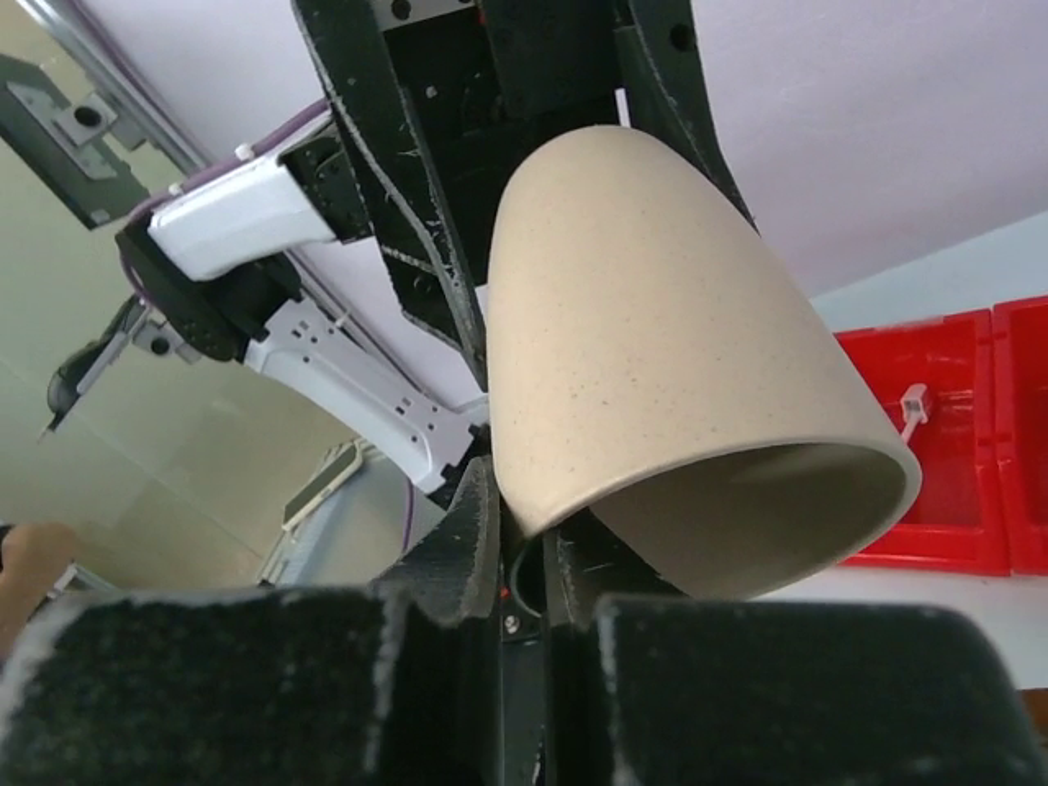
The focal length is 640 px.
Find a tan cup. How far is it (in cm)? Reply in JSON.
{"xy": [675, 393], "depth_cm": 10.2}
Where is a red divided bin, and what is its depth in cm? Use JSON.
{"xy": [1020, 323], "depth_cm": 42.4}
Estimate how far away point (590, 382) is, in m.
0.110
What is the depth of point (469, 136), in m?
0.215
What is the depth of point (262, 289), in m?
0.494
